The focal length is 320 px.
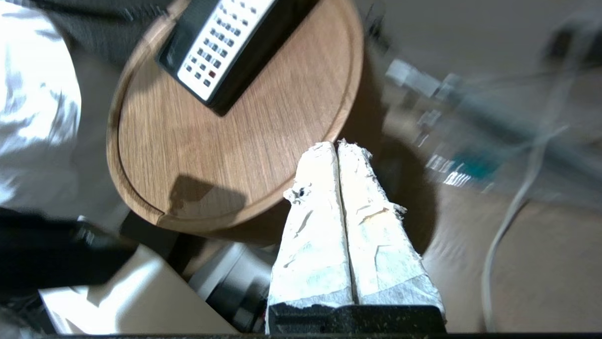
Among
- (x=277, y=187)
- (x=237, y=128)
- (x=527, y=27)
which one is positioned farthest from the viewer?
(x=527, y=27)

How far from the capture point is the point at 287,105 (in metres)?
0.38

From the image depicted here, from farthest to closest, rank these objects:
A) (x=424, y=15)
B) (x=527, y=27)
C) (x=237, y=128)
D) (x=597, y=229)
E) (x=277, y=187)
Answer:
(x=597, y=229), (x=424, y=15), (x=527, y=27), (x=237, y=128), (x=277, y=187)

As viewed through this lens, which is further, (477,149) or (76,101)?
(477,149)

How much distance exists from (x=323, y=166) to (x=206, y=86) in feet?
1.10

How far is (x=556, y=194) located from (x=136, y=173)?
32.06 inches

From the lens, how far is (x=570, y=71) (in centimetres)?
52.9

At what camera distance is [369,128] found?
1.262ft

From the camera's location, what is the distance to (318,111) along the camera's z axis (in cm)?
36.1

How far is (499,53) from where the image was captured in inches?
22.26

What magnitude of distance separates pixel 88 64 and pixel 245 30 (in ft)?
1.44

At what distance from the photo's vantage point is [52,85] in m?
0.59

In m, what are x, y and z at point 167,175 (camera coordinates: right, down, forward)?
(-0.180, 0.008, 0.435)

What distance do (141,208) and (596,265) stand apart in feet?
2.88

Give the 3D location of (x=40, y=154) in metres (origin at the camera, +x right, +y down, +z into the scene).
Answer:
(-0.487, -0.029, 0.604)

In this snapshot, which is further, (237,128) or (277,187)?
(237,128)

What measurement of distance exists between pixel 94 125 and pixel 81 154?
0.07 m

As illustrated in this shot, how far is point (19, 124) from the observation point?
57.8 cm

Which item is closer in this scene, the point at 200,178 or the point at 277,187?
the point at 277,187

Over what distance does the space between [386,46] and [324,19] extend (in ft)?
1.13

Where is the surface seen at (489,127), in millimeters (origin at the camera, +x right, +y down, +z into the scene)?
(419, -94, 702)

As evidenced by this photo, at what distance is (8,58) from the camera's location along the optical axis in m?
0.55

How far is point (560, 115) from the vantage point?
62.4 centimetres
